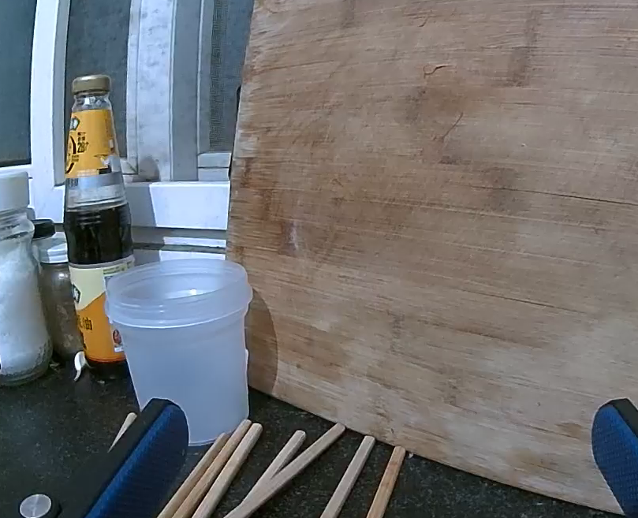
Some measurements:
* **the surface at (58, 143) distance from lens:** 0.450m.
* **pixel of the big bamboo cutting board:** (613, 173)
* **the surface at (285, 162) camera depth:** 0.323m.
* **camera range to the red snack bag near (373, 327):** No red snack bag in view.
